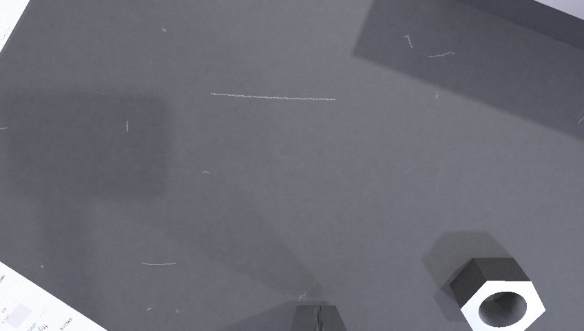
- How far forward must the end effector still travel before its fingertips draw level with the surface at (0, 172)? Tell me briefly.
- 1.2 cm or so.
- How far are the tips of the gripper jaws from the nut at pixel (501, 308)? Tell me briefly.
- Roughly 7.2 cm.
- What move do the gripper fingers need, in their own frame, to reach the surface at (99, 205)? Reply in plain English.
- 8.3 cm to the left, 4.2 cm up and 1.0 cm forward in the hand's frame.
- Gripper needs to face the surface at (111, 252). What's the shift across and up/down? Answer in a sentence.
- The move is 8.3 cm to the left and 2.0 cm up.
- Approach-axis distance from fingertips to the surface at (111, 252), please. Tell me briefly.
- 1.0 cm or so.
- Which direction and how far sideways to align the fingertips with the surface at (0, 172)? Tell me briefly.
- About 11.9 cm to the left, I think.
